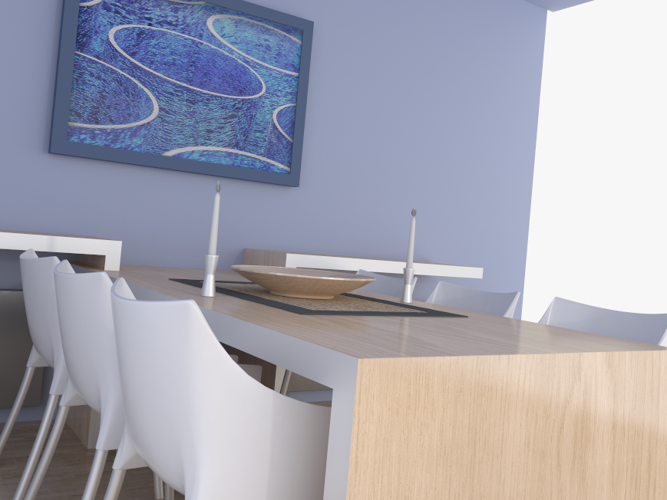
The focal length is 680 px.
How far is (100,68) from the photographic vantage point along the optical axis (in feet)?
10.1

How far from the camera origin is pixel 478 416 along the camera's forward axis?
132cm

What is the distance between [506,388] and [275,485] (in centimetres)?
49

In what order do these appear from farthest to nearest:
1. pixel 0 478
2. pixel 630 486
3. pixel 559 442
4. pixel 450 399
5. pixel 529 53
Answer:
pixel 529 53, pixel 0 478, pixel 630 486, pixel 559 442, pixel 450 399

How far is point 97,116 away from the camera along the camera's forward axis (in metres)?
3.10

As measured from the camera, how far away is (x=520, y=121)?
15.3 ft

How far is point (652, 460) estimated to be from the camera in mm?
1653

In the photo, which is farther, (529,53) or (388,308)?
(529,53)

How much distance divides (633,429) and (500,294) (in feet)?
3.40

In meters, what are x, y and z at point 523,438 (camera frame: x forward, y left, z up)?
(1.39, -0.39, -0.39)

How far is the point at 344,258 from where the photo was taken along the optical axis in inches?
134

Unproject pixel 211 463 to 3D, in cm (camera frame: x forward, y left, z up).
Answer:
(120, 21, -37)

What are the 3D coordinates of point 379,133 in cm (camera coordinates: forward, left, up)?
(403, -27, 69)

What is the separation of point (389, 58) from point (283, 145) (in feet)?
3.09

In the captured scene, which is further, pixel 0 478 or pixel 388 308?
pixel 0 478

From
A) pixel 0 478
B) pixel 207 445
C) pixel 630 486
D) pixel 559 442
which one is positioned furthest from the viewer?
pixel 0 478

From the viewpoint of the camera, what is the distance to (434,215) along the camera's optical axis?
4.30 m

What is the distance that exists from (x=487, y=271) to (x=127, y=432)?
3.41 meters

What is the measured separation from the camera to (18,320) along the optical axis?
296cm

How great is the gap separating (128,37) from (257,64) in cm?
66

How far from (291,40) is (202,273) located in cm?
137

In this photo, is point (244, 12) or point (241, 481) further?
point (244, 12)

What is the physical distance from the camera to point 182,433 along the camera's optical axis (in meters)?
1.21
